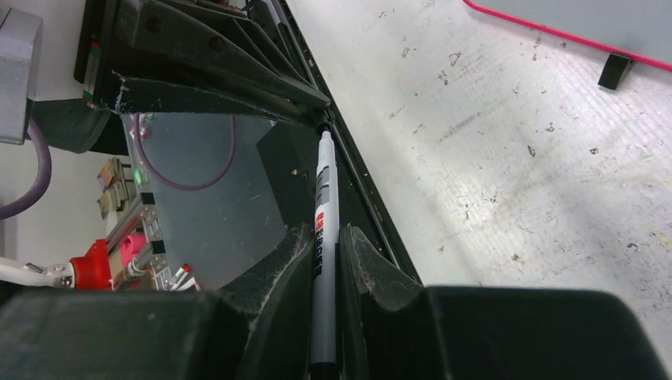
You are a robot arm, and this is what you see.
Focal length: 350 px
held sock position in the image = not in the image
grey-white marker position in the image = x=323, y=206
